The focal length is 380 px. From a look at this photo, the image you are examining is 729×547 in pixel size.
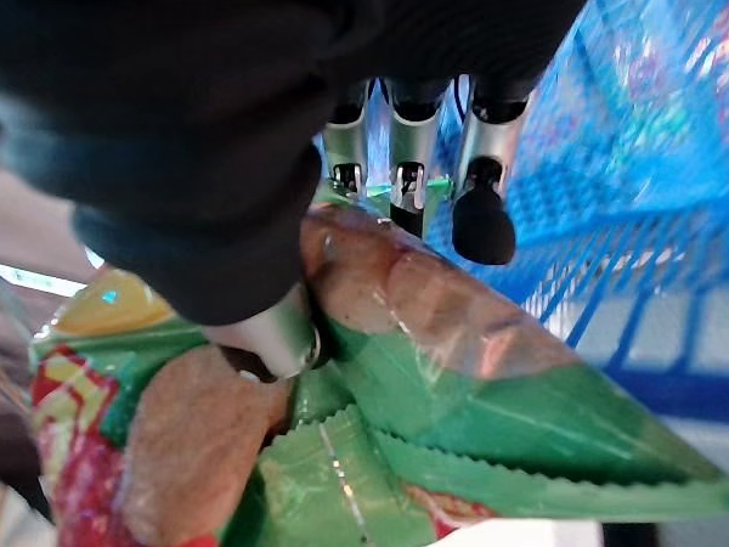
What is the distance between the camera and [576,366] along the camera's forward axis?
0.07 metres

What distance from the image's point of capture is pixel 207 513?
0.08 metres

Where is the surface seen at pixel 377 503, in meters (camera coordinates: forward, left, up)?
(0.093, -0.003, -0.057)

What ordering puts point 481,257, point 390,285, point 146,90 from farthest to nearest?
point 481,257
point 390,285
point 146,90

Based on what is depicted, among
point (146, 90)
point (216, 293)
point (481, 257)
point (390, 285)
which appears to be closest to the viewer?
point (146, 90)

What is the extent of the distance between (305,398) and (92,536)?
58 millimetres

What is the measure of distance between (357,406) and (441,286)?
0.04 metres

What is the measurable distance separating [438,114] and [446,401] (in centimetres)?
11.1

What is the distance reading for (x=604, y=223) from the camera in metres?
0.31

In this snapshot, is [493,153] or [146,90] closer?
[146,90]

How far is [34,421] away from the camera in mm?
98

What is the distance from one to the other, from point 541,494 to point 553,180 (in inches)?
11.77

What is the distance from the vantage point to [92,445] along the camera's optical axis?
0.09 meters

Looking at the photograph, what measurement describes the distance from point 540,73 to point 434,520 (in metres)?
0.11

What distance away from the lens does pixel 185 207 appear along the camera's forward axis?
1.99 inches

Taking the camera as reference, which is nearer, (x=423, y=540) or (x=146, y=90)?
(x=146, y=90)

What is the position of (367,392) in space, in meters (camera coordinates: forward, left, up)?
(0.090, -0.001, -0.028)

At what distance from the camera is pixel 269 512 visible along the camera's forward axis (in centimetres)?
9.3

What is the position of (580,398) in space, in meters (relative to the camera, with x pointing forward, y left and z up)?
(0.067, -0.037, -0.022)

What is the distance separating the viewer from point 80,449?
0.09 m

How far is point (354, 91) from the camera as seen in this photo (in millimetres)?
132

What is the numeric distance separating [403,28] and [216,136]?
0.04 meters

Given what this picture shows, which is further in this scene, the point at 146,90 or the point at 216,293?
the point at 216,293
